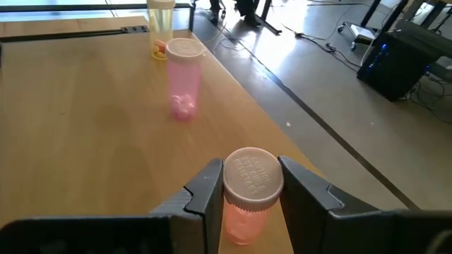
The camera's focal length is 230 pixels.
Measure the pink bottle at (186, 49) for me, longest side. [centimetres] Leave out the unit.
6.5
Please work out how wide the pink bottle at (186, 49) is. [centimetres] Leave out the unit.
2.3
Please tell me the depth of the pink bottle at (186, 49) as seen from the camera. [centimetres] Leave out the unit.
15.6
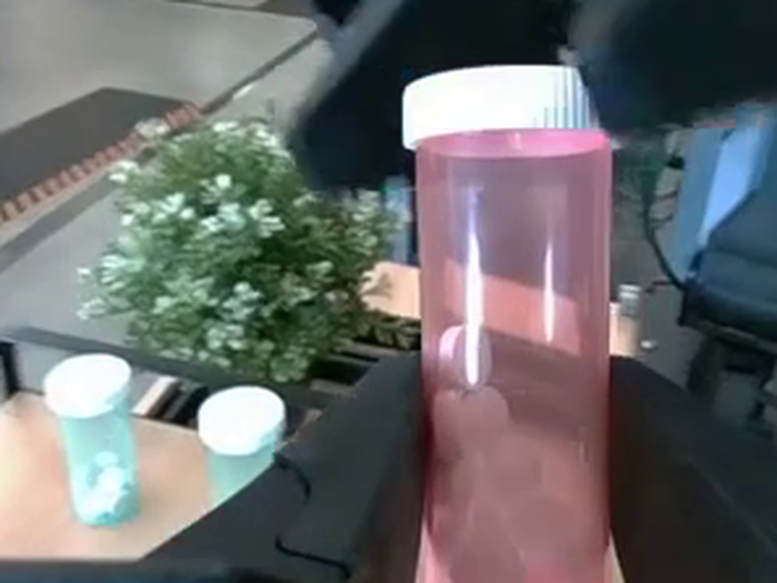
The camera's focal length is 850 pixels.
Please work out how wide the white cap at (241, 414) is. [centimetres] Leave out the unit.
2.9
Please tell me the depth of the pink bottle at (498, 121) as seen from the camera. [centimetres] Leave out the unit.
9.5
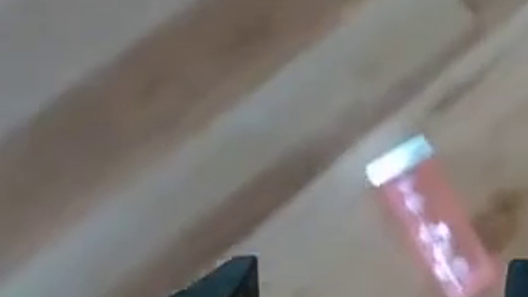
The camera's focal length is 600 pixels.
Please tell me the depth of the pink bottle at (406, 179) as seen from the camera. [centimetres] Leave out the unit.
25.3
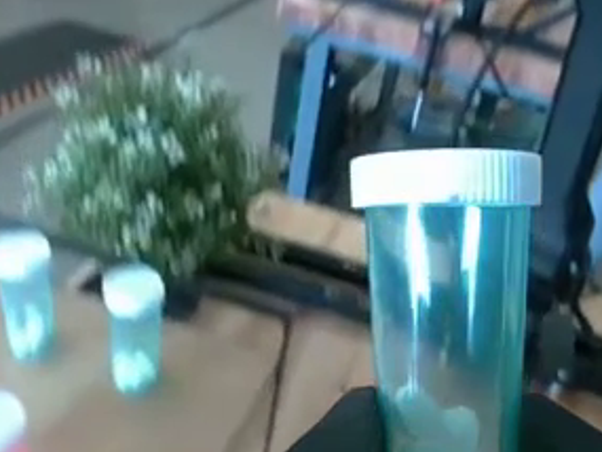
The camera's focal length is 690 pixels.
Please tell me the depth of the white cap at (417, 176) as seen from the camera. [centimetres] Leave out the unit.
9.3
